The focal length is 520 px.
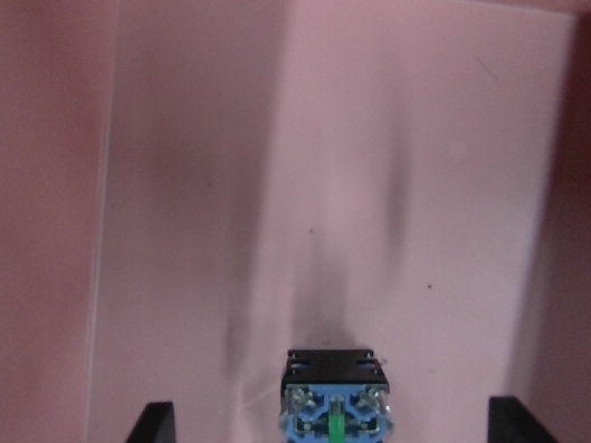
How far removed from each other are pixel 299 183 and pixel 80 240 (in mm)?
77

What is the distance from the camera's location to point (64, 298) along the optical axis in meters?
0.168

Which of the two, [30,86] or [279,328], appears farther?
[279,328]

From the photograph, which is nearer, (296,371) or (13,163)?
(13,163)

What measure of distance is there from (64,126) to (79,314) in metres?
0.066

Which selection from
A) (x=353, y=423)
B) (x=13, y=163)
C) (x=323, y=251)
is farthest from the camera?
(x=323, y=251)

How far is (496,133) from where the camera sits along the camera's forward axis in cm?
18.3

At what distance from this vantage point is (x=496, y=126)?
183 mm

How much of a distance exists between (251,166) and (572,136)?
0.113 meters

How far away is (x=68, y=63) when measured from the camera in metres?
0.153

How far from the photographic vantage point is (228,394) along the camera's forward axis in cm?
19.4

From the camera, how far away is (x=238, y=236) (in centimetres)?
18.5

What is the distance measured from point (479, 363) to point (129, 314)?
131mm

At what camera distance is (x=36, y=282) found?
15.2 centimetres

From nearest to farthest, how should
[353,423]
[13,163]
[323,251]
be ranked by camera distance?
[13,163] < [353,423] < [323,251]

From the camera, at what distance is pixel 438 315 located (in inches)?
7.57

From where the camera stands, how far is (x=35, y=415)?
0.161m

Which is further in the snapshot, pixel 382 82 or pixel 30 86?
pixel 382 82

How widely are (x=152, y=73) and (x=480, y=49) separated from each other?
112mm

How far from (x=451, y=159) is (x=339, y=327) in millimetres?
73

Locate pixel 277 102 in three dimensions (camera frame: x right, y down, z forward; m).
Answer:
(-0.006, -0.041, 0.180)

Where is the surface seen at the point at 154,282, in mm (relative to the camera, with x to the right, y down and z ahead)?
(-51, 22, 186)

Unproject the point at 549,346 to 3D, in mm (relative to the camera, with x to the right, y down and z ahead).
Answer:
(95, 47, 194)
